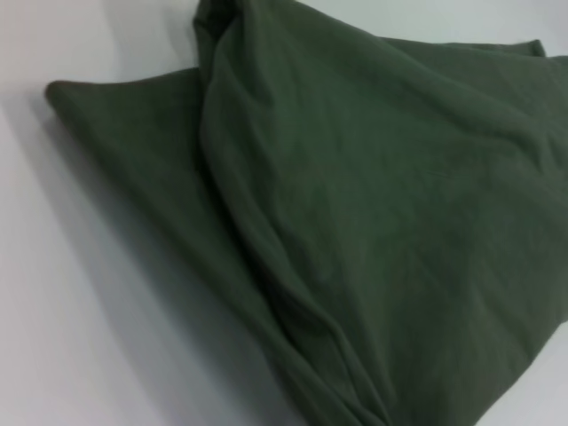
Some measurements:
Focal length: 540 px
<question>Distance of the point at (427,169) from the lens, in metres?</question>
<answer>0.375 metres</answer>
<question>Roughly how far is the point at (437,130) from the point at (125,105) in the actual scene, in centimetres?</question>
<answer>23.2 centimetres</answer>
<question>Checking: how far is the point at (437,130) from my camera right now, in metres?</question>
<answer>0.397 metres</answer>
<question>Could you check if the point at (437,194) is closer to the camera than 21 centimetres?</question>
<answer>No</answer>
